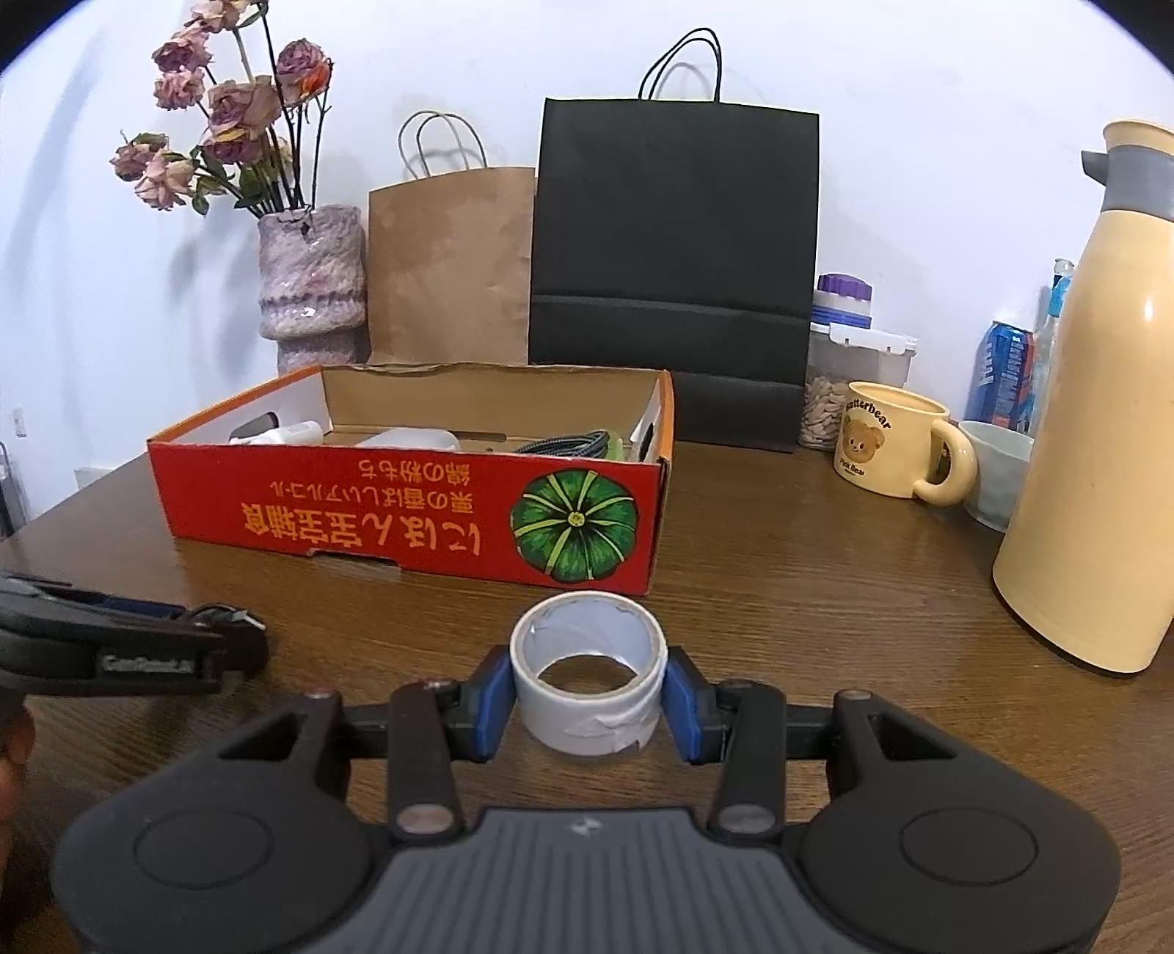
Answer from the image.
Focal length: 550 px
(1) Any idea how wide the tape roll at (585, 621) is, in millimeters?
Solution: 36 mm
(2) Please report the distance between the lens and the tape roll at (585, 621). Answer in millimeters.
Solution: 155 mm
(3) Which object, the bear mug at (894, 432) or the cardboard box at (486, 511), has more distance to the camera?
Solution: the bear mug
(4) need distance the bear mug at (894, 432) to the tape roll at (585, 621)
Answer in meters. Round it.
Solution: 0.35 m
